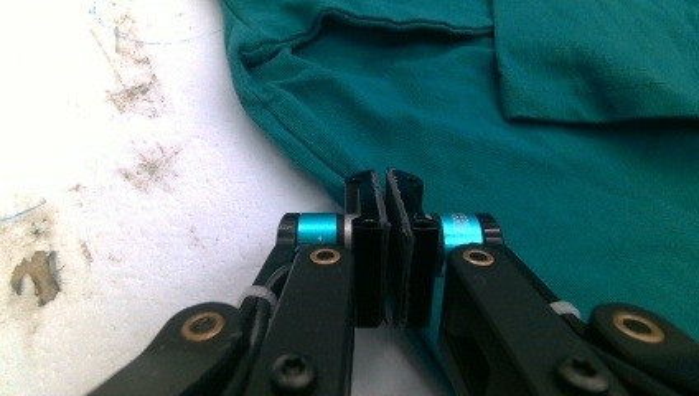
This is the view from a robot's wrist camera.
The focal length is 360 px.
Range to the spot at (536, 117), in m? around 0.126 meters
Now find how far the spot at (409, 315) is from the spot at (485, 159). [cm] around 5.7 centimeters
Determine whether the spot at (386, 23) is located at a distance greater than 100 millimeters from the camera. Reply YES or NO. YES
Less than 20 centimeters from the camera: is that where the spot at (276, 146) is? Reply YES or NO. YES
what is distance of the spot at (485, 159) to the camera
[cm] around 11.2 centimeters
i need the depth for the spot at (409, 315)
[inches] around 3.3 inches
